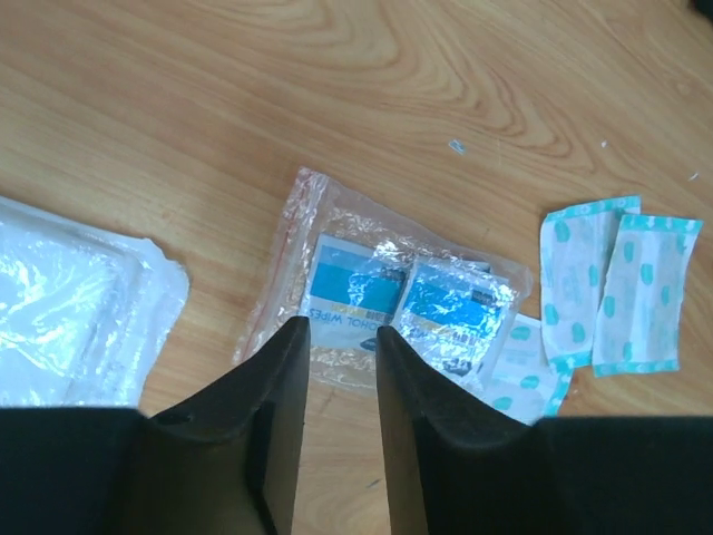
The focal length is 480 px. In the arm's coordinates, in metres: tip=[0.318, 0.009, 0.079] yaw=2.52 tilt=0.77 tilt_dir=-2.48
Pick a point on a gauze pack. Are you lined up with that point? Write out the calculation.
Gauze pack: at (578, 229)
Spot straight below the gripper: (302, 292)
Error right in the image ~ 0.141 m
Error up in the image ~ 0.028 m
Image right, in the arm's axes = (cos(yaw), sin(yaw)) = (cos(2.52), sin(2.52)) = (-0.813, 0.582)
Image up, in the arm's axes = (-sin(yaw), cos(yaw)) = (-0.582, -0.813)
Move = error right * image right + error up * image up = 0.141 * (-0.813, 0.582) + 0.028 * (-0.582, -0.813) = (-0.131, 0.059) m
Goal = tip + move = (0.318, 0.009) + (-0.131, 0.059) = (0.187, 0.068) m
Length of the move = sqrt((-0.131)**2 + 0.059**2) = 0.144 m
Lined up (within 0.02 m)? 0.144 >= 0.02, so no
